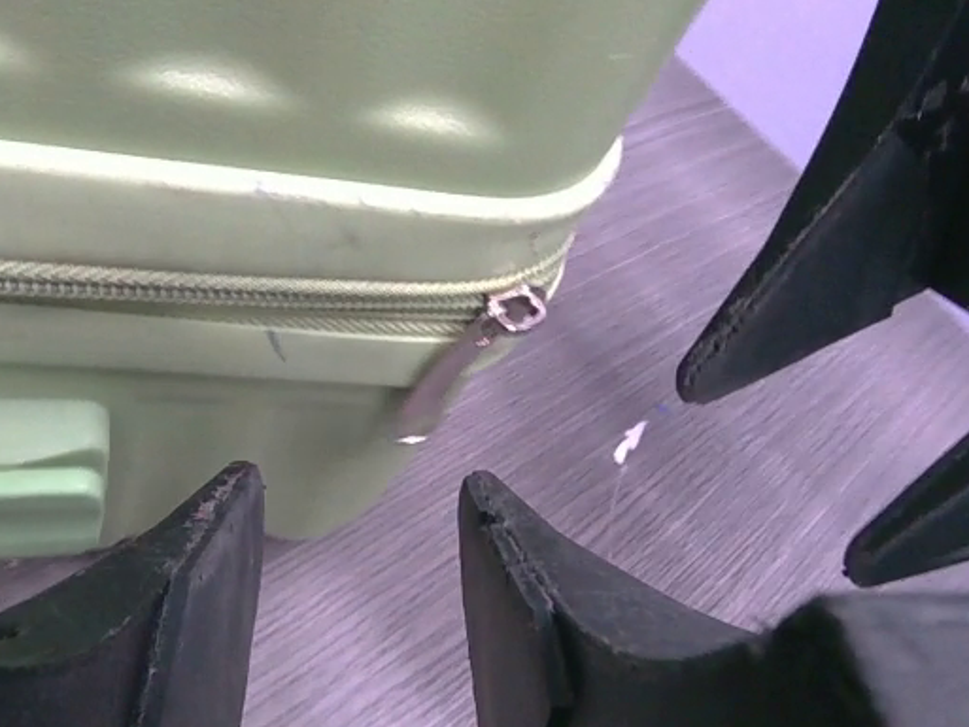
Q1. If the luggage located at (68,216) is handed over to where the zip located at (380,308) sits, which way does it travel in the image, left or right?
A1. Right.

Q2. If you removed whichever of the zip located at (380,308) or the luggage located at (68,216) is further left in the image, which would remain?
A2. The zip.

